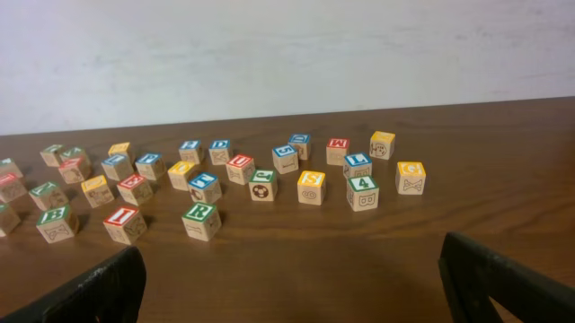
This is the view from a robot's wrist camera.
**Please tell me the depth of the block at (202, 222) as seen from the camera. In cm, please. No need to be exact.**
32 centimetres

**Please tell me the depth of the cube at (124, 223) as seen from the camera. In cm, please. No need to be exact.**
33 centimetres

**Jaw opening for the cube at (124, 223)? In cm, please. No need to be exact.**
4 centimetres

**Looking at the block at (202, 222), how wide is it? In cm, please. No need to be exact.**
5 centimetres

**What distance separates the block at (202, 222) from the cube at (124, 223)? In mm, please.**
92 millimetres

